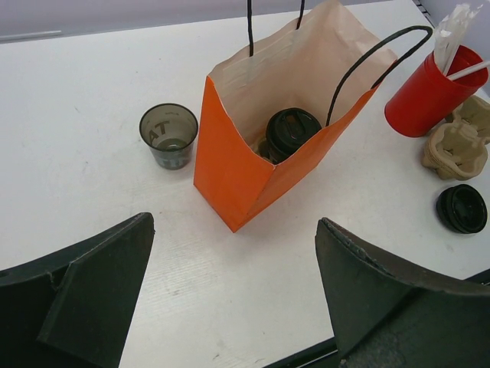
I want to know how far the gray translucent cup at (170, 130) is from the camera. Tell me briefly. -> Somewhere near 51.5 centimeters.
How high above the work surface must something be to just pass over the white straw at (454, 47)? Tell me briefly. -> It reaches 18.5 centimeters.
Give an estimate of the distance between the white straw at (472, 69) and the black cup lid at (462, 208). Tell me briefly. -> About 25.1 centimeters, straight-line.
